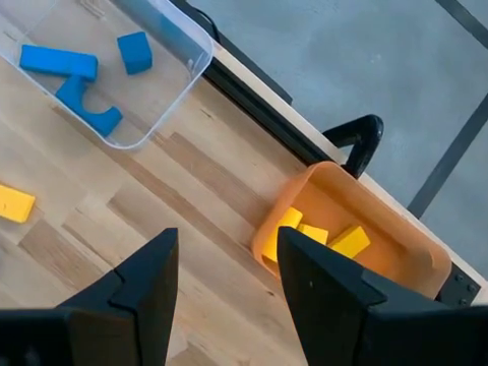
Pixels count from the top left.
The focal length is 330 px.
1. Relative to the orange tray seen at (403,255), tell me if the plain cube seen at (131,42) is right or left in the image.
Left.
2. Which direction on screen, down or up, brings the orange tray seen at (403,255) to the plain cube seen at (131,42)?
Up.
